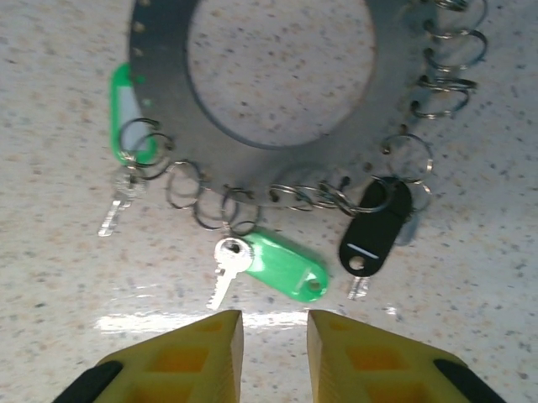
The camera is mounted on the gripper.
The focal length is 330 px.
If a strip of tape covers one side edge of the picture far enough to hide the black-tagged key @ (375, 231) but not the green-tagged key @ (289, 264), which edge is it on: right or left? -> right
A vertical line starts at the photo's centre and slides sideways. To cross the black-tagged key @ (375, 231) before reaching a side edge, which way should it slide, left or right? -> right
